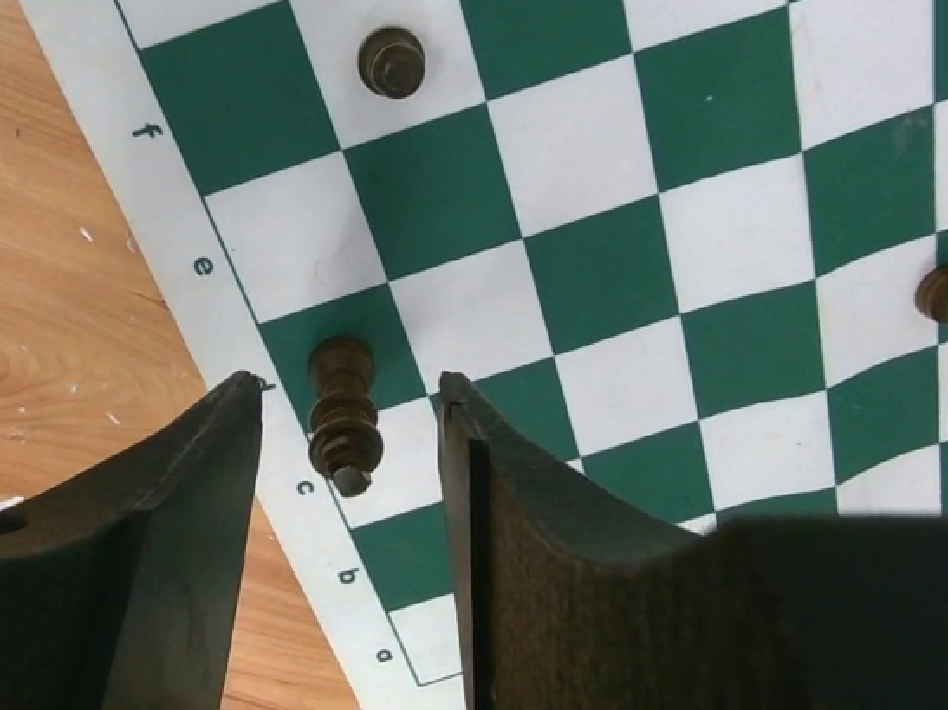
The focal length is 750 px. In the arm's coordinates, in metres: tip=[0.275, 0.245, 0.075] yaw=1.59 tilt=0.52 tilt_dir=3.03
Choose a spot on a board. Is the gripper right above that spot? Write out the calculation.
Board: pixel (765, 104)
Spot straight below the gripper: (340, 295)
Gap right in the image ≈ 0.108 m
Gap up in the image ≈ 0.049 m
Image right, in the arm's axes = (cos(yaw), sin(yaw)) = (cos(1.59), sin(1.59)) = (-0.019, 1.000)
Image up, in the arm's axes = (-sin(yaw), cos(yaw)) = (-1.000, -0.019)
Move = gap right × image right + gap up × image up = 0.108 × (-0.019, 1.000) + 0.049 × (-1.000, -0.019) = (-0.051, 0.107) m
Goal = tip + move = (0.275, 0.245) + (-0.051, 0.107) = (0.224, 0.352) m
Length of the move = √((-0.051)² + 0.107²) = 0.119 m
Lined up (within 0.02 m)? 0.119 ≥ 0.02, so no
